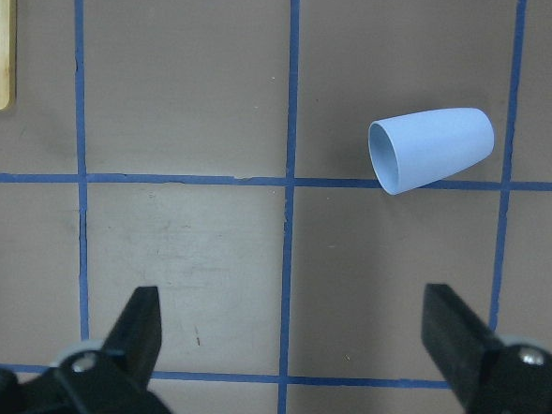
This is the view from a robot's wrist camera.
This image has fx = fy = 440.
Input: how far do the fingers have to go forward to get to the cup
Output: 26.8cm in the pointing direction.
Input: Camera view: the cup left or right of the gripper?
Output: Right, that's it.
Input: Looking at the wrist camera feed, what's the up/down separation between the cup and the gripper's pointing line?
Output: It's 2.1cm up.
